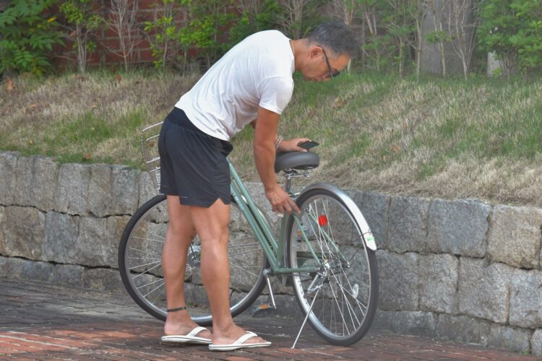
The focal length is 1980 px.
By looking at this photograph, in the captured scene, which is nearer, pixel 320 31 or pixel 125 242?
pixel 320 31

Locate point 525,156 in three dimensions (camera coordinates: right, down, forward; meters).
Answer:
(1.50, -0.14, 11.70)

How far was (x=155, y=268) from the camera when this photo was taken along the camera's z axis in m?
13.5

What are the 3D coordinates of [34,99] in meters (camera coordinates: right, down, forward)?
(-2.19, -0.75, 18.33)

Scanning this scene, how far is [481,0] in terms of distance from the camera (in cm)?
1655

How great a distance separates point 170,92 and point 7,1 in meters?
2.96

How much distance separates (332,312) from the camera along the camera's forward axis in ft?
36.2

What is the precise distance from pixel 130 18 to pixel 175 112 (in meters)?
9.18

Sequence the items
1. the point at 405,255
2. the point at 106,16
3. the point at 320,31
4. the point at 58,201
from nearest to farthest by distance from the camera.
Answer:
the point at 320,31 < the point at 405,255 < the point at 58,201 < the point at 106,16

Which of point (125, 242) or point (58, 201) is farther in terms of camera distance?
point (58, 201)

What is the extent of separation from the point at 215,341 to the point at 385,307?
2021 mm

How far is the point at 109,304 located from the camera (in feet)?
46.0

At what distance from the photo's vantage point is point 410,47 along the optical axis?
1766cm

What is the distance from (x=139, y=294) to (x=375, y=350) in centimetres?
206

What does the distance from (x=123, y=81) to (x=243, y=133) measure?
3.09 m

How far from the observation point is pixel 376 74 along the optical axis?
16.5 m

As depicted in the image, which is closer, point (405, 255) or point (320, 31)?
point (320, 31)

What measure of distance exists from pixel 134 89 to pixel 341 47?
26.7ft

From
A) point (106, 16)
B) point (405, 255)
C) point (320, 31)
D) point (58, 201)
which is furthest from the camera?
point (106, 16)

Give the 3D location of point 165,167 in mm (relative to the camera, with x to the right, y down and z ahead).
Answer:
(-556, -70, 10414)

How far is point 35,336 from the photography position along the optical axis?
36.5 feet

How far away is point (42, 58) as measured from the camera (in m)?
19.4

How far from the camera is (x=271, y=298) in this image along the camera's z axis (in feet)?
35.4
